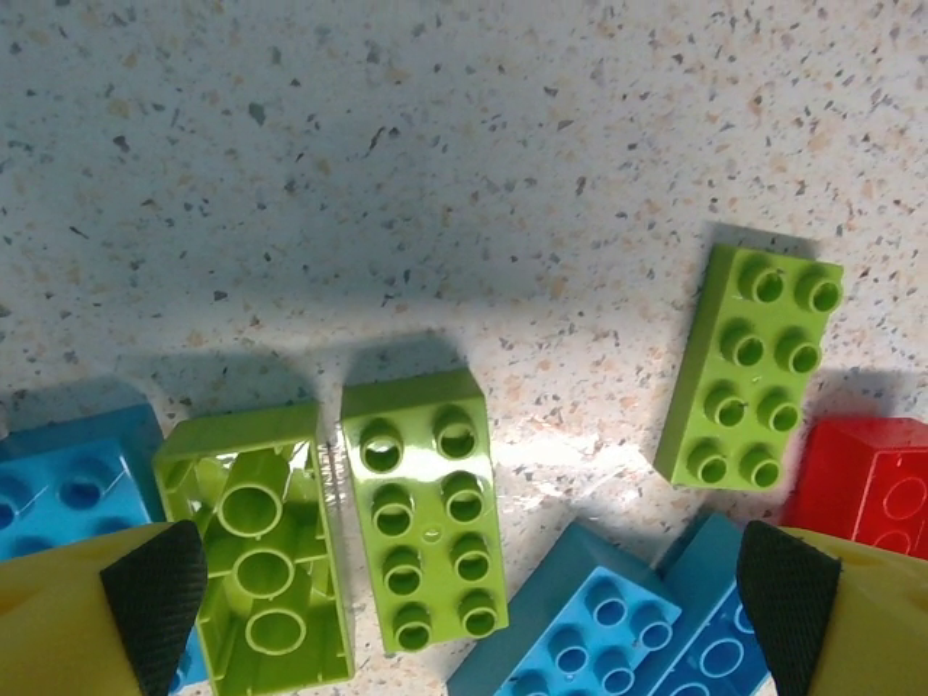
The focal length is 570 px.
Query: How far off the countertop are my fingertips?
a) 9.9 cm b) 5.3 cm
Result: b)
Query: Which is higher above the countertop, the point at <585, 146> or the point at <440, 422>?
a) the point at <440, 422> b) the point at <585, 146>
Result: a)
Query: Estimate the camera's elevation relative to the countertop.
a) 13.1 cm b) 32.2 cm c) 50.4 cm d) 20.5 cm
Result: a)
